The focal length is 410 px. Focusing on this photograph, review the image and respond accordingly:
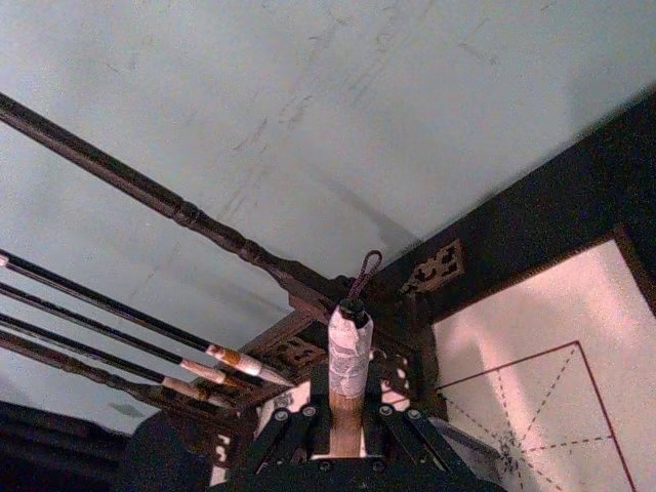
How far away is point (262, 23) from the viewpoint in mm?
257

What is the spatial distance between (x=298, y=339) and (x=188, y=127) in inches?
7.37

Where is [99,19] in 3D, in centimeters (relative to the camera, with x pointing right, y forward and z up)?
(-14.8, 26.2, 14.9)

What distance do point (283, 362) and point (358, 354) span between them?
203 millimetres

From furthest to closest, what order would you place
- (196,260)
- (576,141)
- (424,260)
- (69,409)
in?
(69,409), (196,260), (424,260), (576,141)

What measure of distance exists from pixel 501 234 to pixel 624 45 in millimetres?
141

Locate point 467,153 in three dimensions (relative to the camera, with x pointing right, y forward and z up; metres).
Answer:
(0.112, 0.317, 0.073)

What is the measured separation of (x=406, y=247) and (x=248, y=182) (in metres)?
0.17

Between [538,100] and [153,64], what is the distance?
0.892 feet

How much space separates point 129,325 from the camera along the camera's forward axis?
0.57 metres

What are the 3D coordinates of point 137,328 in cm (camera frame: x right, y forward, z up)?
(-26.7, 57.2, -11.7)

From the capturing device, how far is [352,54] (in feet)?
0.88

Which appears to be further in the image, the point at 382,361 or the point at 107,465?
the point at 107,465

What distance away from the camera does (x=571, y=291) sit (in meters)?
0.24

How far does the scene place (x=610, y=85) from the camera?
27.0 centimetres

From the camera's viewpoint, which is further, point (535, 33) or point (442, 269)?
point (442, 269)

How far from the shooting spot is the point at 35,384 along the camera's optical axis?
766 mm

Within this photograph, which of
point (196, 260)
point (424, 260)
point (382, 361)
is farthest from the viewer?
point (196, 260)

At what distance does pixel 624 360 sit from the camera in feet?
0.66

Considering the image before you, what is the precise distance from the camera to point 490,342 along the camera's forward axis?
26.7 cm

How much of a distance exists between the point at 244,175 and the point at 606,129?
277mm

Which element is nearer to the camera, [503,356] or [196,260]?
[503,356]

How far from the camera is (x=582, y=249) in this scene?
24.4 cm
